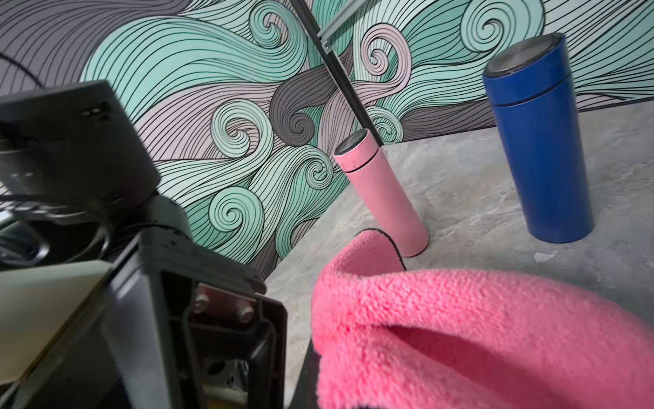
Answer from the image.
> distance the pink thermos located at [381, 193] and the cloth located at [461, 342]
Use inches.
12.5 inches.
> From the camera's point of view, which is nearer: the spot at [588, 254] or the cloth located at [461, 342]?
The cloth located at [461, 342].
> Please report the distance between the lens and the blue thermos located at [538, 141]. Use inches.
9.3 inches.
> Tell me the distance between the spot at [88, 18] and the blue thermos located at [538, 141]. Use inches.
31.9 inches.
